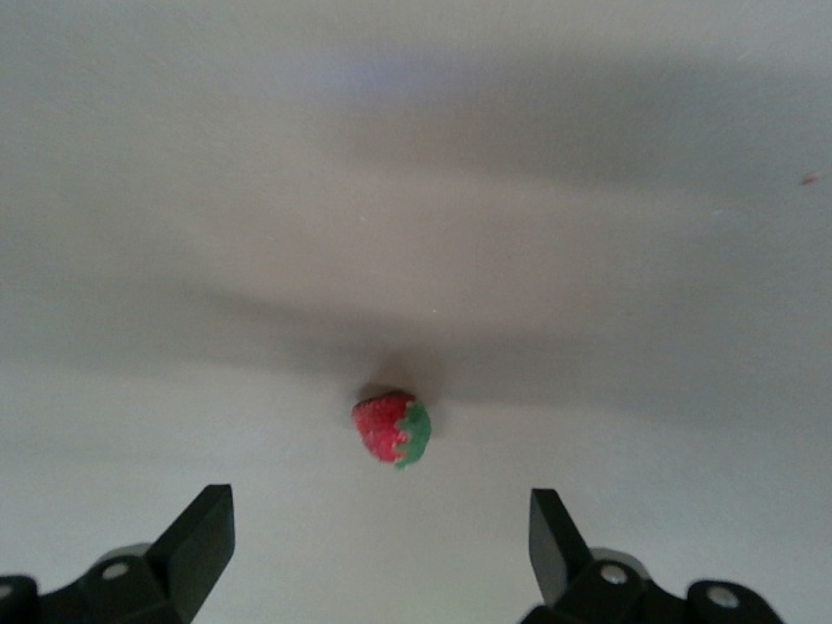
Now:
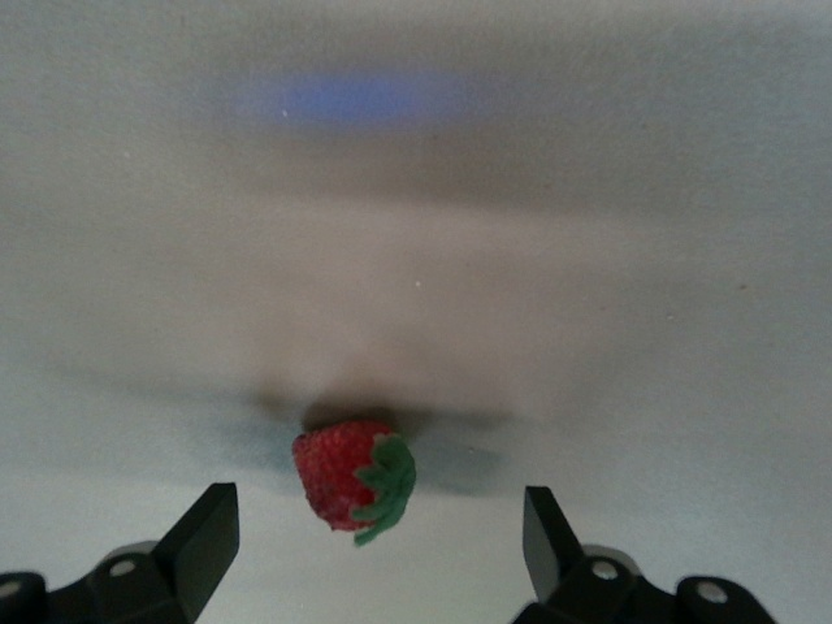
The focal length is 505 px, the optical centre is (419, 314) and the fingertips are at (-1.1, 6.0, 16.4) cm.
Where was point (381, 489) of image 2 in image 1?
[411, 434]
